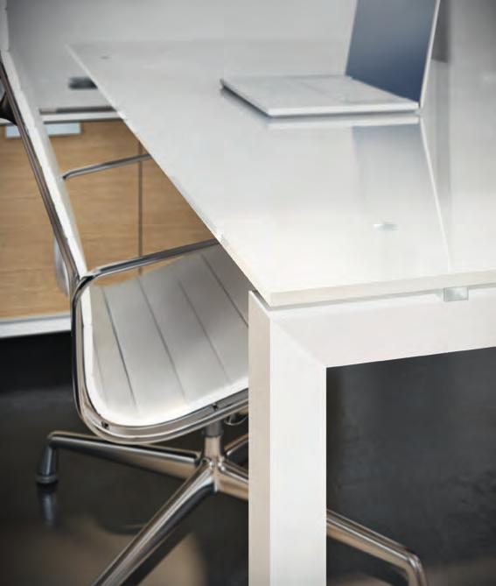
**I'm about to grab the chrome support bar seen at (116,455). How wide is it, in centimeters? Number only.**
3.8

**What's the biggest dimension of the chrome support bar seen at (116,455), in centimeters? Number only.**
33.2

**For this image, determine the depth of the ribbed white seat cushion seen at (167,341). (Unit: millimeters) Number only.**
2599

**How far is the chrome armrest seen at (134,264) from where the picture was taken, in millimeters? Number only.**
2328

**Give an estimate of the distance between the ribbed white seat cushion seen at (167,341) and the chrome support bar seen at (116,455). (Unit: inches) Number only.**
18.9

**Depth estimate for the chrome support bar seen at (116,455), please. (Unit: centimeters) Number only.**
297.9

